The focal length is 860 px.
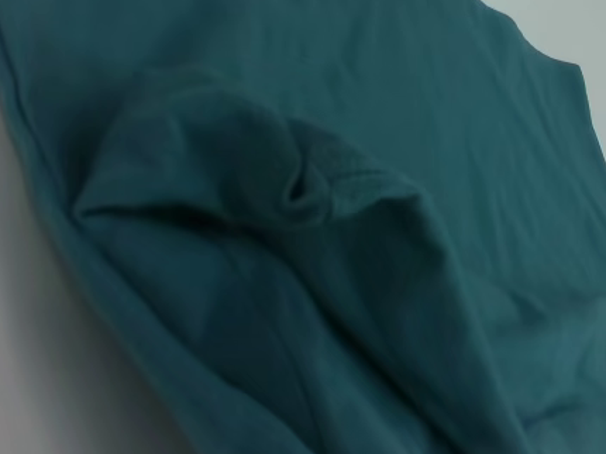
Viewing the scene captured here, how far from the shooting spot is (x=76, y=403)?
20.6 centimetres

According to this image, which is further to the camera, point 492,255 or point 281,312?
point 492,255

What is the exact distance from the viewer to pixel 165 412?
22.5 centimetres

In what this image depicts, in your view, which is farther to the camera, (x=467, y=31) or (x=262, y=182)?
(x=467, y=31)

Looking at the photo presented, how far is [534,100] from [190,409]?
41.5 centimetres

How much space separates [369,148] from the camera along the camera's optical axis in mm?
372

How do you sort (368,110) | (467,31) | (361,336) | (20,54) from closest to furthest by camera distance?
(20,54), (361,336), (368,110), (467,31)

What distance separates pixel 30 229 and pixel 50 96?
44 mm

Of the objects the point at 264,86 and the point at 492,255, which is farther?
the point at 492,255

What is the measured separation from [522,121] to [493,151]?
69 mm

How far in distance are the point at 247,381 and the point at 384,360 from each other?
6.5 centimetres

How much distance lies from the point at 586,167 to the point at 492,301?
0.795ft

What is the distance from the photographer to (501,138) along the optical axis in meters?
0.498

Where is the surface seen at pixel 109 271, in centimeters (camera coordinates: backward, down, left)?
(-22.5, 1.2, 5.1)

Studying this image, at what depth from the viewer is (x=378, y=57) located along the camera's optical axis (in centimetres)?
42.1

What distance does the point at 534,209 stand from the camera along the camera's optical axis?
489 mm

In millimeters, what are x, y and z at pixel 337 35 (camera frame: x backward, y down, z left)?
(-397, -89, -16)

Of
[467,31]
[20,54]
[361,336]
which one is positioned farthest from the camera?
[467,31]

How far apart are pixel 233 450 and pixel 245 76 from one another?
0.149 meters

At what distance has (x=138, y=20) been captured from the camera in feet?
0.948

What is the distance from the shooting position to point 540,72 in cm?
61.1

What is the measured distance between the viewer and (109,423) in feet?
0.690

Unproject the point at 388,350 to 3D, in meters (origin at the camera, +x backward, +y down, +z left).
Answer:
(-0.296, 0.042, -0.029)
